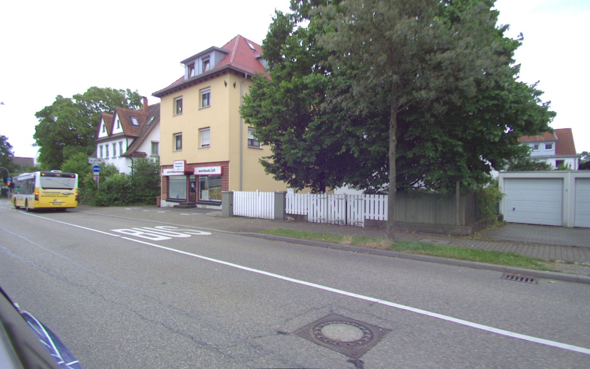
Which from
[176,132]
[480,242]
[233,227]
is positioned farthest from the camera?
[176,132]

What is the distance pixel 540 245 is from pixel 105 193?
2988 centimetres

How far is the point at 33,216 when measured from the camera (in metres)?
19.3

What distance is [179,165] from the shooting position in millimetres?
22285

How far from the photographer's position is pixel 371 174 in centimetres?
1088

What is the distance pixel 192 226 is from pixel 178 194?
1279cm

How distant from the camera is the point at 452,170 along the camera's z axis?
29.9 feet

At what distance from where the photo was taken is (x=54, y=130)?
38.1 m

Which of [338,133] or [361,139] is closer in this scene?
[361,139]

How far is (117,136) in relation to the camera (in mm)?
31790

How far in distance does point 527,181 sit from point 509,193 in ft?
3.08

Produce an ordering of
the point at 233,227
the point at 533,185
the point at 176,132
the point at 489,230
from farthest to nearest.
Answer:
1. the point at 176,132
2. the point at 533,185
3. the point at 233,227
4. the point at 489,230

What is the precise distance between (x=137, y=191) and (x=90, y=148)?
47.2ft

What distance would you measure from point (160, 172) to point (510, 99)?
30.2m

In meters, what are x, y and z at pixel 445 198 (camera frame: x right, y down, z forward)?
(4.69, 0.45, 9.26)

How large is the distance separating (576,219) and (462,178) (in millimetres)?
9491

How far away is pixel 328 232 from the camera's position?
9970mm

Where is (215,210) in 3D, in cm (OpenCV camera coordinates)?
(-500, 177, 2038)

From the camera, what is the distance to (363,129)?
9.12 m

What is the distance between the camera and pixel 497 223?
1266 centimetres

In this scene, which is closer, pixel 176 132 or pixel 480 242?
pixel 480 242

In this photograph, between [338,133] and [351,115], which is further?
[338,133]

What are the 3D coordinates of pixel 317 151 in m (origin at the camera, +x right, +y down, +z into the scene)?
(0.91, -1.05, 10.26)
